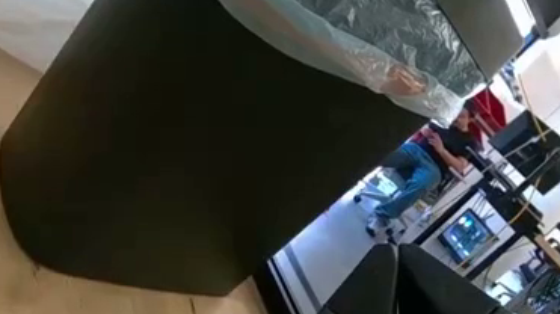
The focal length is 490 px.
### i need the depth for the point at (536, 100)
~4.12 m

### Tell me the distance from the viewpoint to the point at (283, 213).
~0.34 m

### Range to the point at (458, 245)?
~3.50 m

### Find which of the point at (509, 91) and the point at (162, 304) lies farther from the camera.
The point at (509, 91)

